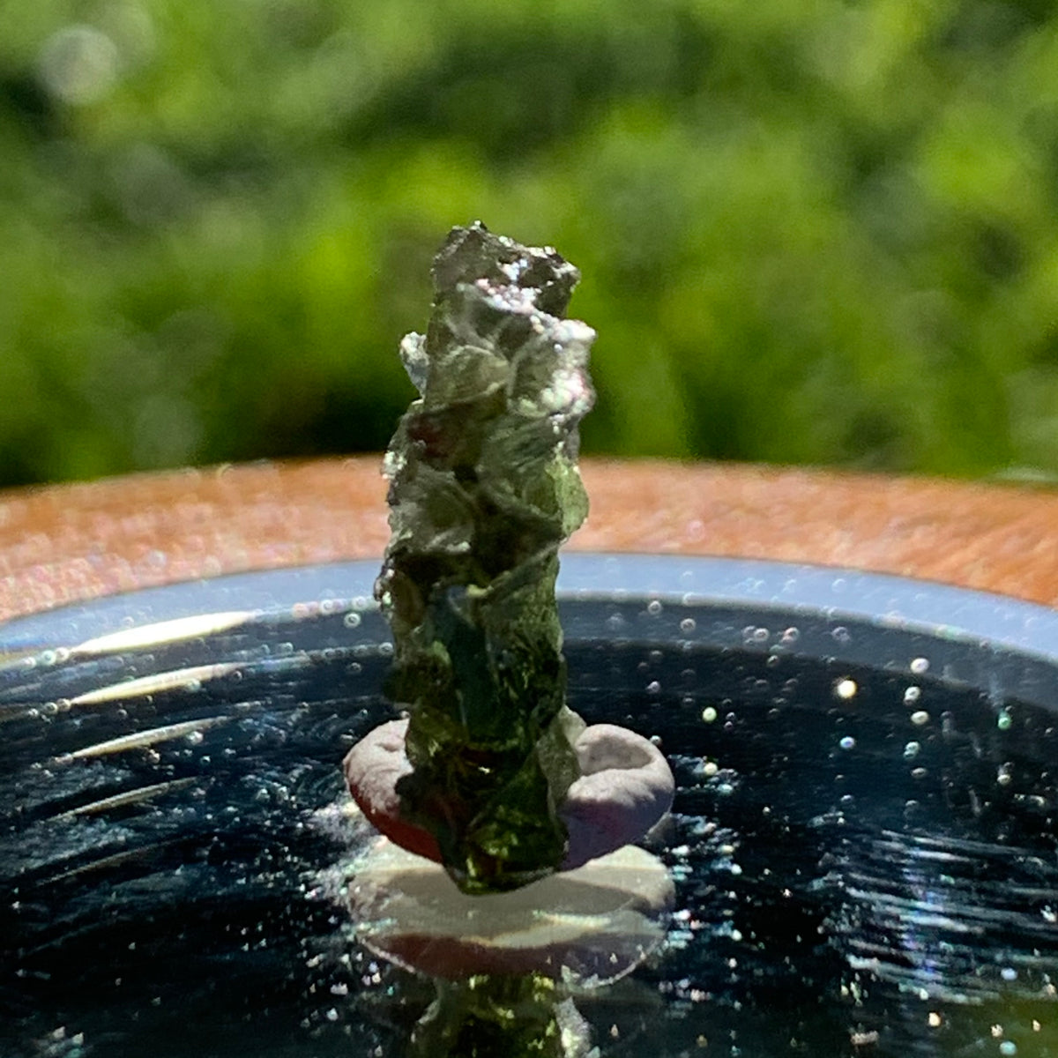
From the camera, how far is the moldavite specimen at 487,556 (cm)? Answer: Estimated at 7.9 cm.
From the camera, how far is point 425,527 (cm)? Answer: Estimated at 7.9 cm.
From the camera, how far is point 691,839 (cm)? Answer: Estimated at 8.8 cm.
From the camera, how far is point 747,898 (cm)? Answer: Estimated at 8.3 cm.
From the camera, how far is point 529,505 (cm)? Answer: Estimated at 7.9 cm.
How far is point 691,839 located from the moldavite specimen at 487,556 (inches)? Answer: roughly 0.6 in
